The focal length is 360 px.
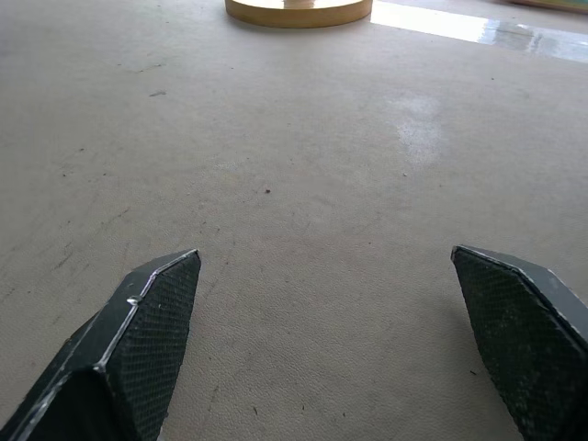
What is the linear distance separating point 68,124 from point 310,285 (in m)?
0.158

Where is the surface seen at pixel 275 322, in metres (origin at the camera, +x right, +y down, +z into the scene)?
(-0.004, 0.029, 0.101)

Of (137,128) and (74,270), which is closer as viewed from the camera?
(74,270)

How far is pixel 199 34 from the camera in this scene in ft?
0.942

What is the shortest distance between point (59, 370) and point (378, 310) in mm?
77

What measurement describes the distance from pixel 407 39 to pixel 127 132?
0.704 ft

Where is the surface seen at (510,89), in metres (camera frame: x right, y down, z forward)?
(0.126, -0.075, 0.205)

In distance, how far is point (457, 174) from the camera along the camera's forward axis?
5.85 inches

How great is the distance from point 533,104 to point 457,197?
0.102m

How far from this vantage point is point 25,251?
0.122 meters

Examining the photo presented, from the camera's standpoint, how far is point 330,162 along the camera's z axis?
0.156 metres

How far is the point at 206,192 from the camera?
5.65 inches

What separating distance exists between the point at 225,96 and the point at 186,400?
0.537 feet

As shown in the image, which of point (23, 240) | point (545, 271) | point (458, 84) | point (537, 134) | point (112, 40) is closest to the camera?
point (545, 271)

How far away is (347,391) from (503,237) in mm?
77

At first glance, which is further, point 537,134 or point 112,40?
point 112,40

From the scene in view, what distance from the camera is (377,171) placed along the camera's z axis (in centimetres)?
15.1

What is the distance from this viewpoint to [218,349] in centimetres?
9.6

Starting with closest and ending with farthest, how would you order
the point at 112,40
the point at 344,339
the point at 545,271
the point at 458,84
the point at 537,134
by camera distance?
the point at 545,271, the point at 344,339, the point at 537,134, the point at 458,84, the point at 112,40

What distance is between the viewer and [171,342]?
3.17 inches

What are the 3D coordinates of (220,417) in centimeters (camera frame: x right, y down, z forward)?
(-1.6, 4.6, 8.4)

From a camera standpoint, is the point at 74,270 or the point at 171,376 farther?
the point at 74,270

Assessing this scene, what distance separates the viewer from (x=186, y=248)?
12.2cm
